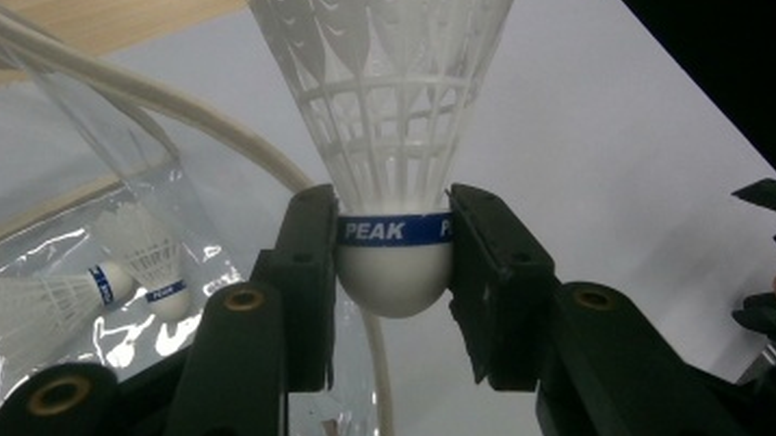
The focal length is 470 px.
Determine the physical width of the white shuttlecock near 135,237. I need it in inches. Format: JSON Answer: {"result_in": 1.3}
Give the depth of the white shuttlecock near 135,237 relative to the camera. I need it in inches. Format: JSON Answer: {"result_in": 12.0}
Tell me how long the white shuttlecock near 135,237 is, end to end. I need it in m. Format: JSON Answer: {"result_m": 0.086}
